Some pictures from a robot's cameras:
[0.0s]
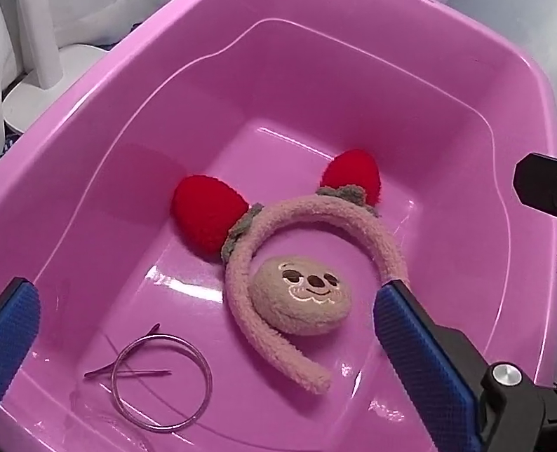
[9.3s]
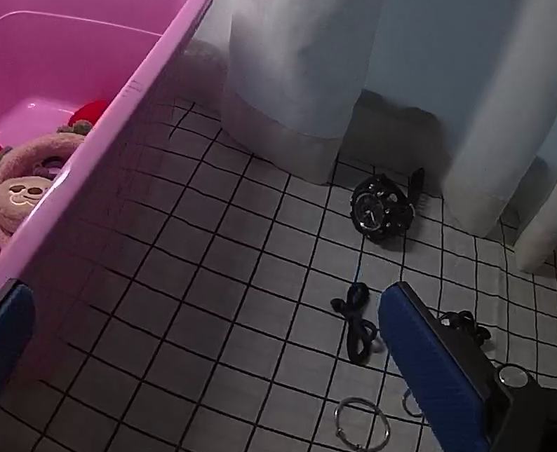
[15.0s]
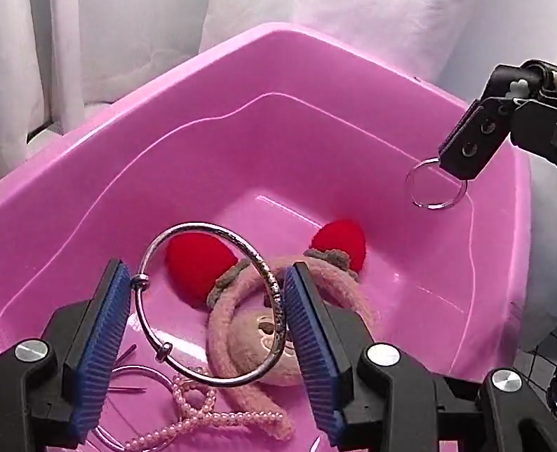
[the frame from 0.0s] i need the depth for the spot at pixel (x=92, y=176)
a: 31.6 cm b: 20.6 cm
b
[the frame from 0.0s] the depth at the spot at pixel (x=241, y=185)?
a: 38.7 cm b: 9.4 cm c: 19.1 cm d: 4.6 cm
a
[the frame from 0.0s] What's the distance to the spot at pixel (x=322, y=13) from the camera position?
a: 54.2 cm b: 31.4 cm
b
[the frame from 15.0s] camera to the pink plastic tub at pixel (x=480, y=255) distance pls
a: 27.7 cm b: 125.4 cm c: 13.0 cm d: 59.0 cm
a
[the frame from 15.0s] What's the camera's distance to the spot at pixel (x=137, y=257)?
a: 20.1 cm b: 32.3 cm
b
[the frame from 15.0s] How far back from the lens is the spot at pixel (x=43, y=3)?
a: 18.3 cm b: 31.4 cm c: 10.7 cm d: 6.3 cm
b
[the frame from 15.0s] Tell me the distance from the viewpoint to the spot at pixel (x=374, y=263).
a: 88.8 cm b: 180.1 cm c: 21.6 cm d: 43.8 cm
d
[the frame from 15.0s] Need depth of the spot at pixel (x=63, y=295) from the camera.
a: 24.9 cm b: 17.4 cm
a
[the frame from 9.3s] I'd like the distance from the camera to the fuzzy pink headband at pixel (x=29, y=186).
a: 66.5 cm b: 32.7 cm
b
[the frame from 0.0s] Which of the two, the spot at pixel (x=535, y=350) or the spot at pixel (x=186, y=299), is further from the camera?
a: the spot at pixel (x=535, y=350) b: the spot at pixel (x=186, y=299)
b
